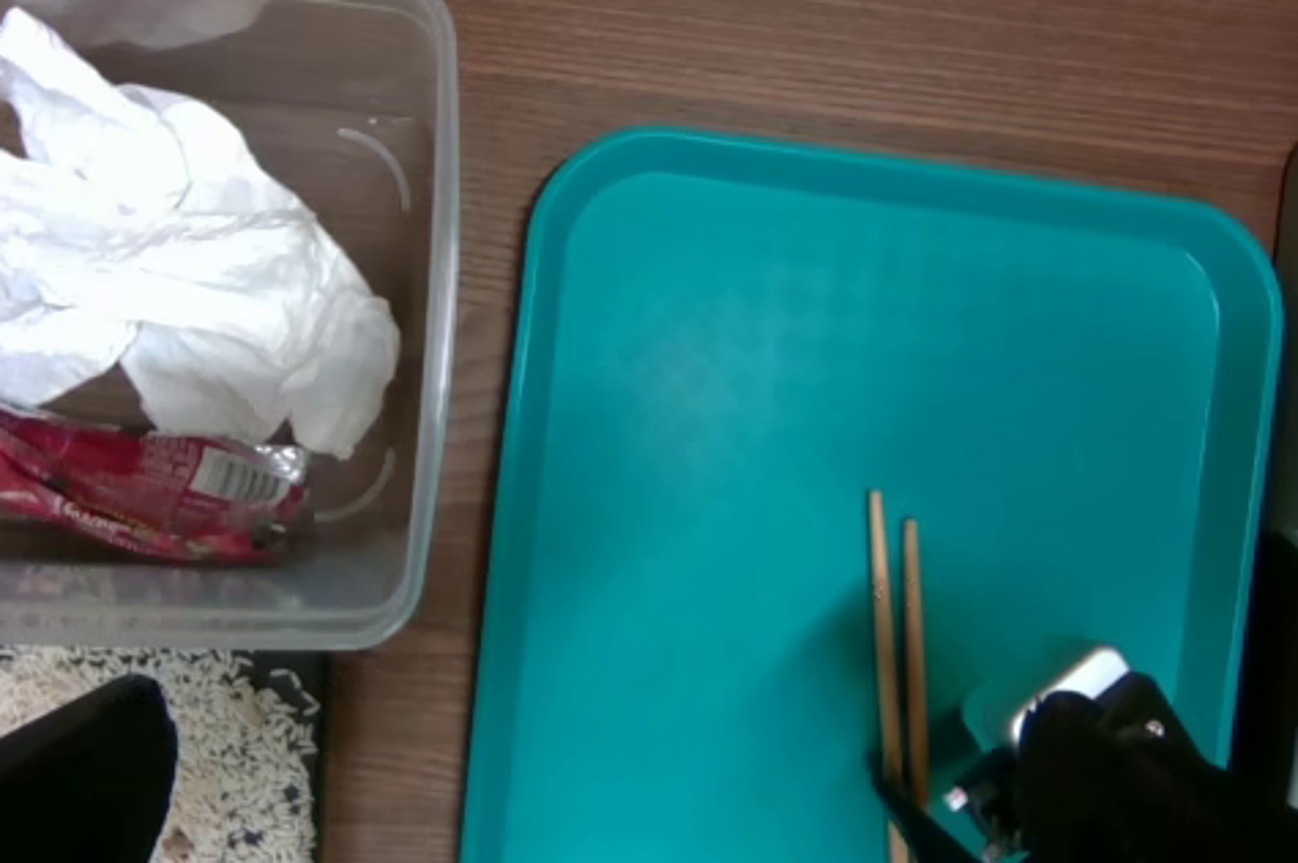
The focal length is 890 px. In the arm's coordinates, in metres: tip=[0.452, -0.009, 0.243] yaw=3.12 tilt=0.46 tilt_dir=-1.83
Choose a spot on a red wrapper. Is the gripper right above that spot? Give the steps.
Red wrapper: pixel (170, 495)
Where the gripper would land: (524, 496)
Offset right in the picture ~ -0.123 m
Offset up in the picture ~ 0.002 m
Picture right, in the arm's axes = (cos(yaw), sin(yaw)) = (cos(3.12), sin(3.12)) = (-1.000, 0.022)
Picture up, in the arm's axes = (-sin(yaw), cos(yaw)) = (-0.022, -1.000)
Move = offset right * picture right + offset up * picture up = -0.123 * (-1.000, 0.022) + 0.002 * (-0.022, -1.000) = (0.123, -0.005) m
Goal = tip + move = (0.452, -0.009) + (0.123, -0.005) = (0.575, -0.014) m
Length of the move = sqrt(0.123**2 + (-0.005)**2) = 0.123 m
Lined up (within 0.02 m)? 0.123 >= 0.02, so no
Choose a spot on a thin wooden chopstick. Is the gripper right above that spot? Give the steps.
Thin wooden chopstick: pixel (881, 536)
Where the gripper would land: (524, 496)
Offset right in the picture ~ 0.141 m
Offset up in the picture ~ -0.017 m
Picture right, in the arm's axes = (cos(yaw), sin(yaw)) = (cos(3.12), sin(3.12)) = (-1.000, 0.022)
Picture up, in the arm's axes = (-sin(yaw), cos(yaw)) = (-0.022, -1.000)
Move = offset right * picture right + offset up * picture up = 0.141 * (-1.000, 0.022) + (-0.017) * (-0.022, -1.000) = (-0.141, 0.020) m
Goal = tip + move = (0.452, -0.009) + (-0.141, 0.020) = (0.311, 0.011) m
Length of the move = sqrt((-0.141)**2 + 0.020**2) = 0.142 m
Lined up (within 0.02 m)? 0.142 >= 0.02, so no
